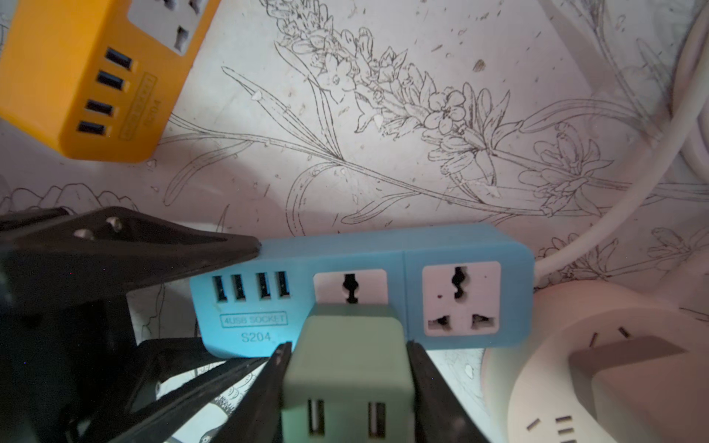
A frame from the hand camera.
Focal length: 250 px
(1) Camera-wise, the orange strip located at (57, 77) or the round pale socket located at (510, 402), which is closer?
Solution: orange strip
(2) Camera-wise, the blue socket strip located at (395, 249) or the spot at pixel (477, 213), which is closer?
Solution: blue socket strip located at (395, 249)
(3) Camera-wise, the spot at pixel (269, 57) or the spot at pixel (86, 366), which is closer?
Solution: spot at pixel (86, 366)
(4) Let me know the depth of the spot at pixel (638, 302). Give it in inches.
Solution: 4.6
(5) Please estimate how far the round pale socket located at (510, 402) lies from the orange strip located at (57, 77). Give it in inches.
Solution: 9.4
